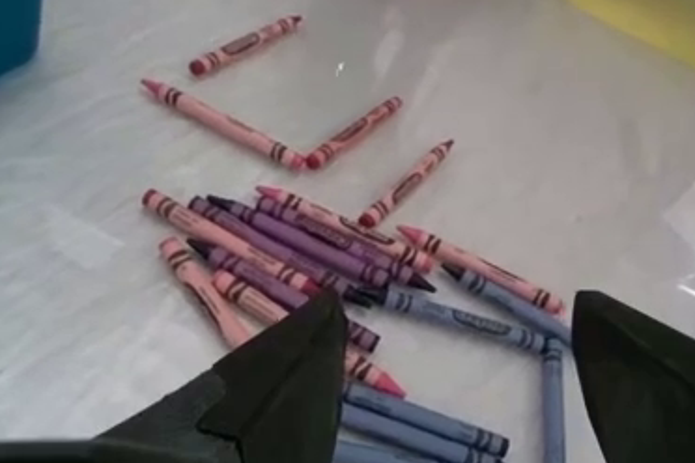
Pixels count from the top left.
Prompt: How far the fingers are from the purple crayon @ <333, 238>?
1: 8 cm 2: 18 cm
Response: 2: 18 cm

Prompt: How far the fingers are from the blue crayon @ <363, 396>?
1: 27 cm 2: 7 cm 3: 14 cm
Response: 3: 14 cm

Prompt: How far the fingers are from the pink crayon @ <230, 127>?
1: 106 cm 2: 226 cm 3: 23 cm 4: 50 cm
Response: 3: 23 cm

